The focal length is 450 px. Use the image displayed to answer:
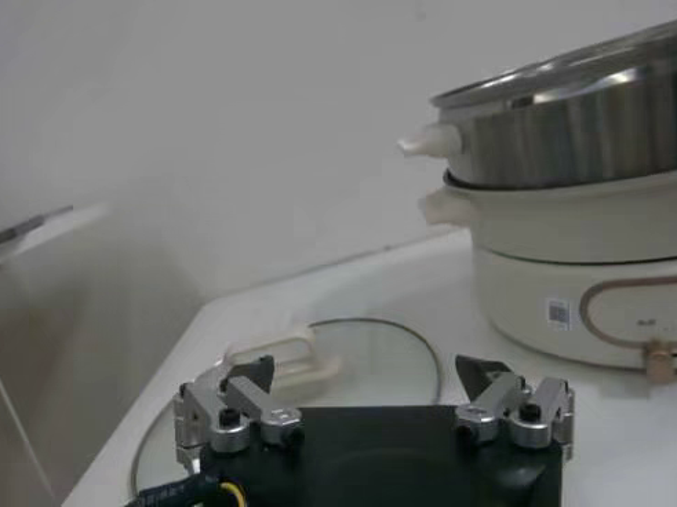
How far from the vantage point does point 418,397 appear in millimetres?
367

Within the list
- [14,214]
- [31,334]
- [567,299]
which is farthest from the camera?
[31,334]

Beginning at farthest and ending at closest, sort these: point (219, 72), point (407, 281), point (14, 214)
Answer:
1. point (14, 214)
2. point (219, 72)
3. point (407, 281)

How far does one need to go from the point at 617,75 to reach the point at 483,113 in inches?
3.35

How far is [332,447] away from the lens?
0.15 m

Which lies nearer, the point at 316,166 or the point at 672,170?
the point at 672,170

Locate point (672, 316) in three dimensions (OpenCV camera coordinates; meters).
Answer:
(0.207, 0.039, 0.276)

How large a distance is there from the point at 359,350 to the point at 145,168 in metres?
0.47

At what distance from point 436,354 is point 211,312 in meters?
0.42

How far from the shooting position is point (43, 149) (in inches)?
28.03

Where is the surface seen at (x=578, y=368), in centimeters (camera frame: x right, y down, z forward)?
(18.2, 8.7, 34.0)

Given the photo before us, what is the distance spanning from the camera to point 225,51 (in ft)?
2.18

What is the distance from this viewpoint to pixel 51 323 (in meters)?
0.80

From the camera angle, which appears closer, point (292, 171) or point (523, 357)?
point (523, 357)

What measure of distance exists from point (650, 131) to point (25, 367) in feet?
3.25

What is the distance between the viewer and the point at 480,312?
0.47m

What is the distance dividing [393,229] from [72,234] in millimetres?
533

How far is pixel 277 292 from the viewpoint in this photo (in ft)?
2.32

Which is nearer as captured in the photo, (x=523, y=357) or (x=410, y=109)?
(x=523, y=357)

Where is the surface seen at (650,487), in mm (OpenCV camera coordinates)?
(169, 126, 240)

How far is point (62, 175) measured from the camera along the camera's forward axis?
0.72 metres

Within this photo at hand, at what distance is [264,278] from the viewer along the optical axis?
0.77 m
